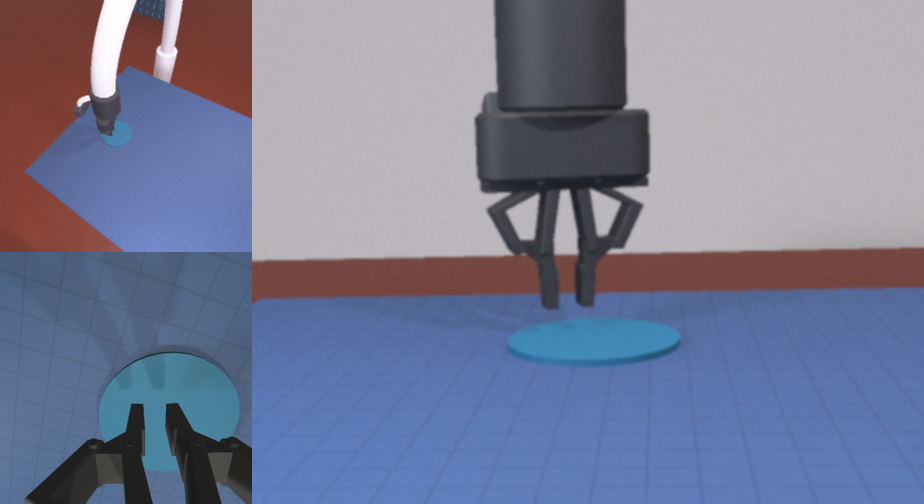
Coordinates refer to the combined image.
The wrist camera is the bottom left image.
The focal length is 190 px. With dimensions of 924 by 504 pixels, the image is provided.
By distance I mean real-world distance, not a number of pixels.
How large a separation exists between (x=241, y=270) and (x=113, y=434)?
131 millimetres

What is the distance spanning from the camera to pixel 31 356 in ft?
0.416

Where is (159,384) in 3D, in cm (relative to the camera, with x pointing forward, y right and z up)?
(12.5, 2.2, -0.5)

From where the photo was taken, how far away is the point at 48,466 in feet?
0.540

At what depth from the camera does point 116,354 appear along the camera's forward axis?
0.123m

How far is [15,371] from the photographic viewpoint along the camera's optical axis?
132 millimetres

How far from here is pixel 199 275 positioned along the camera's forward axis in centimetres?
10.2

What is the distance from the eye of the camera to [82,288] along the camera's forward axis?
0.357 feet

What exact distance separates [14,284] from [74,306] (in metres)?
0.035

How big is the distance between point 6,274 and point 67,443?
0.120 metres

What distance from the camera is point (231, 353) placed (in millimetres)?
117

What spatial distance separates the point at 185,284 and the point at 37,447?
16.1cm

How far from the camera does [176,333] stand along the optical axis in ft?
0.377

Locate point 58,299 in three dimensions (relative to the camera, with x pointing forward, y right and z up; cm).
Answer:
(11.2, -3.9, 4.6)

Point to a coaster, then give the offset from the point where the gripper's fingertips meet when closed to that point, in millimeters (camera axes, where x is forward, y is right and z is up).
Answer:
(162, 387), offset (10, 7, 17)
